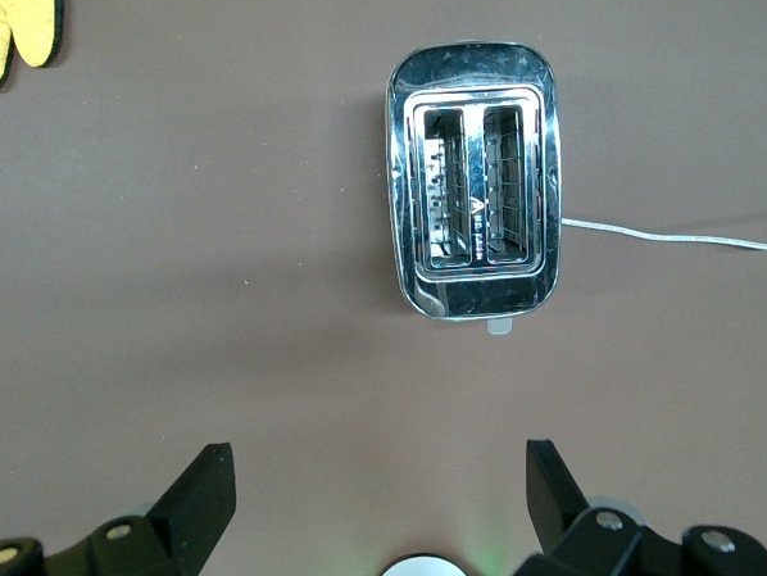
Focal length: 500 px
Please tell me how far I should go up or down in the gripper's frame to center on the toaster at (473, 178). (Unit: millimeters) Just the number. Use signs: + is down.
-108
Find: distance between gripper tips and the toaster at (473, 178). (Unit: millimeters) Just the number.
319
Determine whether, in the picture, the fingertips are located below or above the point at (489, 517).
above
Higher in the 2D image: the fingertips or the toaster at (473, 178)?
the toaster at (473, 178)
